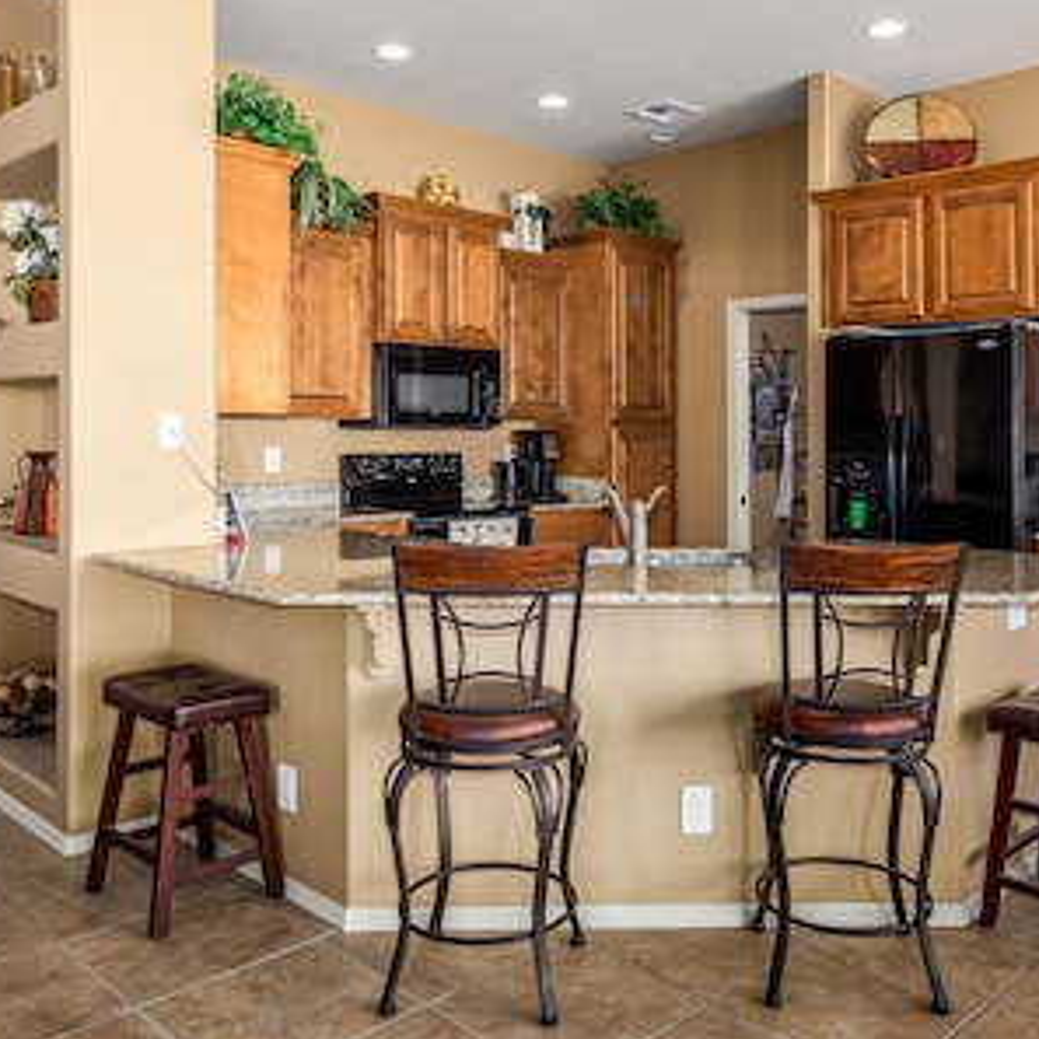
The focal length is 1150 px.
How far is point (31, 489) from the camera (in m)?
4.03
